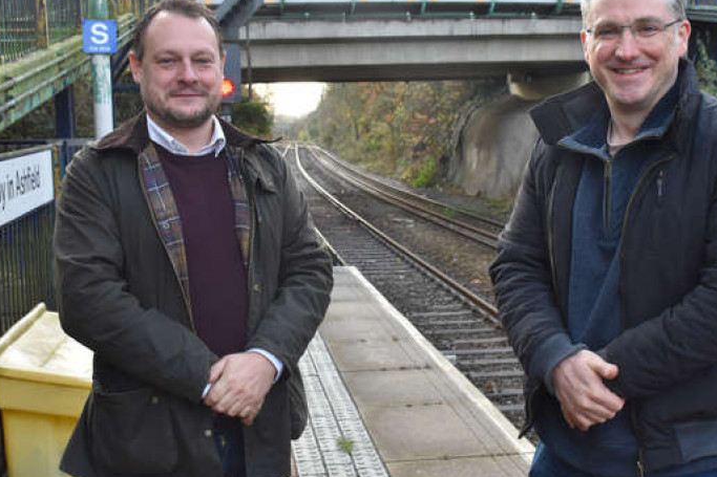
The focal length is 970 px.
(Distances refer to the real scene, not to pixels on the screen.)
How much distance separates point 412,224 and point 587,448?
2029cm

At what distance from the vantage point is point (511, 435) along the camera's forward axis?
253 inches

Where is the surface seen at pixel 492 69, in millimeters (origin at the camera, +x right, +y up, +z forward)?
(3637, 4578, 25973)

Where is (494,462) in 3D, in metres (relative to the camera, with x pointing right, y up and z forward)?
(0.83, -1.36, 5.87)

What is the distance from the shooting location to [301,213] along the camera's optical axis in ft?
10.0

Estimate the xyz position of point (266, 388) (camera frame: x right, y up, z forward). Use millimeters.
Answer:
(-254, -414, 2712)

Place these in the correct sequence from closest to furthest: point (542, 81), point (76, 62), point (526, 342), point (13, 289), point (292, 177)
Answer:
1. point (526, 342)
2. point (292, 177)
3. point (13, 289)
4. point (76, 62)
5. point (542, 81)

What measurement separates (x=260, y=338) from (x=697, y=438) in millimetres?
1190

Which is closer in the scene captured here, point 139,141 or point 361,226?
point 139,141

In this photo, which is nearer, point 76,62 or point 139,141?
point 139,141

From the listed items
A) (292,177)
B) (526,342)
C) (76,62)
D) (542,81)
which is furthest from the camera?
(542,81)

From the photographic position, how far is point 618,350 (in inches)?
94.6

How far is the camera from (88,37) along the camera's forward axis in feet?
28.0

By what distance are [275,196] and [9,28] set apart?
4508 millimetres

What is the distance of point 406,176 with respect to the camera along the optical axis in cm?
3861

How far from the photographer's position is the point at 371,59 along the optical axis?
73.4 feet

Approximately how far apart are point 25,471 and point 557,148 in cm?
309

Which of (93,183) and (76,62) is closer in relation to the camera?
(93,183)

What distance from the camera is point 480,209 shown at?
2487cm

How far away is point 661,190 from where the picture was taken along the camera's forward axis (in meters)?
2.39

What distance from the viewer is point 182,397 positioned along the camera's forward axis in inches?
104

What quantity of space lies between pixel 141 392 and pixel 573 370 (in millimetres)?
1156

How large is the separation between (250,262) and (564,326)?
2.94ft
